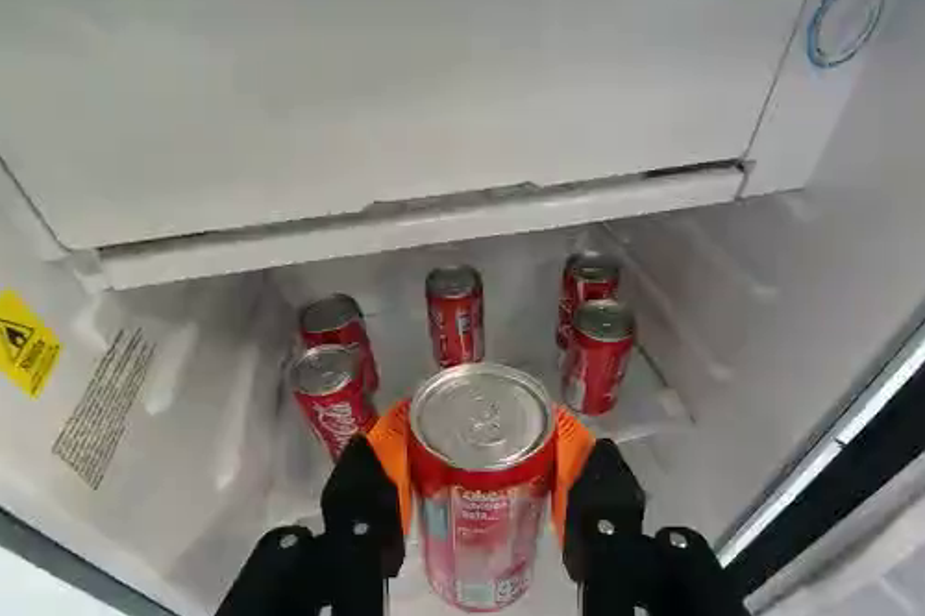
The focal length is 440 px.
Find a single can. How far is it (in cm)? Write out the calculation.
Location: (456, 319)
Edges: (428, 316), (483, 316)
Apparent size = 483 - 428 = 55 px
Actual size ~ 5.4 cm
Depth = focal length * actual size / apparent size = 440 * 5.4 / 55 = 43.2 cm
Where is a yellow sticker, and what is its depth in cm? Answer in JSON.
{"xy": [17, 344], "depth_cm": 16.5}
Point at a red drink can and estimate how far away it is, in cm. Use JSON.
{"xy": [483, 496], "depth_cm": 15.0}
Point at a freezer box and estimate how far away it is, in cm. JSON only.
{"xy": [435, 69], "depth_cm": 17.3}
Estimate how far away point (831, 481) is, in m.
0.30
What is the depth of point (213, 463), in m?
0.30
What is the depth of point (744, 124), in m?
0.23
